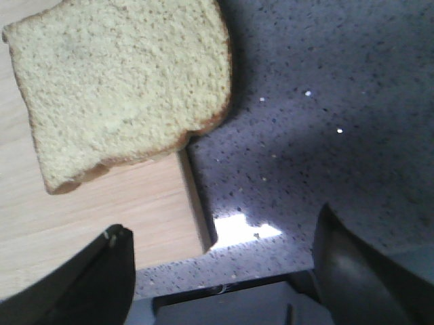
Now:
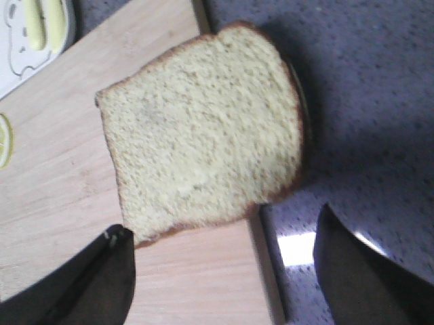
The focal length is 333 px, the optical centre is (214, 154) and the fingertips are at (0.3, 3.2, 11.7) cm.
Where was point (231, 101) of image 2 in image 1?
[163, 35]
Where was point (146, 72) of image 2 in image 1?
[68, 5]
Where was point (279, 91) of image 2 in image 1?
[210, 26]
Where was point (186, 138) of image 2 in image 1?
[114, 72]
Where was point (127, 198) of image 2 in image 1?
[43, 140]
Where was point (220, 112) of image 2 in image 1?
[152, 46]
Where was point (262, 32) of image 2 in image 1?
out of view
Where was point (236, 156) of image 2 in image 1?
[169, 88]
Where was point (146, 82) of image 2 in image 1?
[69, 16]
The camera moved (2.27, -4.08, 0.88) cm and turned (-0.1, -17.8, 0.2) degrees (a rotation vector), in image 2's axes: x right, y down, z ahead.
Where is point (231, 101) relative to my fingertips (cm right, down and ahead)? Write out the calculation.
Same point in image 1: (163, 35)
Lens distortion: small
With the camera's turn undone = (163, 35) rotated by (0.1, 17.8, -0.2) degrees = (267, 34)
Disparity in y = 34 − 101 = -67 px
Pixels from centre = 34 − 154 = -120 px
Depth = (focal length × move down − pixels from centre × move ahead) ÷ disparity = (333 × (-4.08) − (-120) × 0.88) ÷ (-67) = (-1358.64 − (-105.6)) ÷ (-67) = -1253.04 ÷ (-67) = 18.7 cm
Right of the camera = (x − centre x) × depth ÷ focal length = (231 − 214) × 18.7 ÷ 333 = 1.0 cm
Down from the camera = (y − centre y) × depth ÷ focal length = (101 − 154) × 18.7 ÷ 333 = -3.0 cm
From the fingertips = (right, down, depth) − fingertips = (1.0, -3.0, 18.7) − (0.3, 3.2, 11.7) = (0.7, -6.2, 7.0) cm
Would the fingertips close on that exact spot? no
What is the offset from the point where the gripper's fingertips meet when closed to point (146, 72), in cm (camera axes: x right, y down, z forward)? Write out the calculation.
Same point in image 1: (68, 5)
Lens distortion: small
With the camera's turn undone = (68, 5) rotated by (0.1, 17.8, -0.2) degrees = (179, 16)
Disparity in y = 16 − 72 = -56 px
Pixels from centre = 16 − 154 = -138 px
Depth = (focal length × move down − pixels from centre × move ahead) ÷ disparity = (333 × (-4.08) − (-138) × 0.88) ÷ (-56) = (-1358.64 − (-121.44)) ÷ (-56) = -1237.2 ÷ (-56) = 22.1 cm
Right of the camera = (x − centre x) × depth ÷ focal length = (146 − 214) × 22.1 ÷ 333 = -4.5 cm
Down from the camera = (y − centre y) × depth ÷ focal length = (72 − 154) × 22.1 ÷ 333 = -5.4 cm
From the fingertips = (right, down, depth) − fingertips = (-4.5, -5.4, 22.1) − (0.3, 3.2, 11.7) = (-4.8, -8.6, 10.4) cm
Would the fingertips close on that exact spot? no
